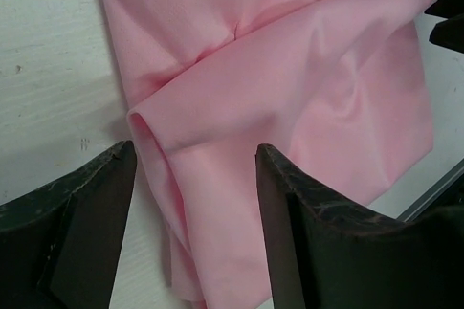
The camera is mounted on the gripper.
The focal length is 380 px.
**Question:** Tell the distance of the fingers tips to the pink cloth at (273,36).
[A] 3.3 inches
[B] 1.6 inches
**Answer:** [A]

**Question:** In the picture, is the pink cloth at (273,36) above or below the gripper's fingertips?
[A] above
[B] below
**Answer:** [A]

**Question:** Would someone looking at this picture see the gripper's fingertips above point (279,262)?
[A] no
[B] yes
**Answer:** [B]

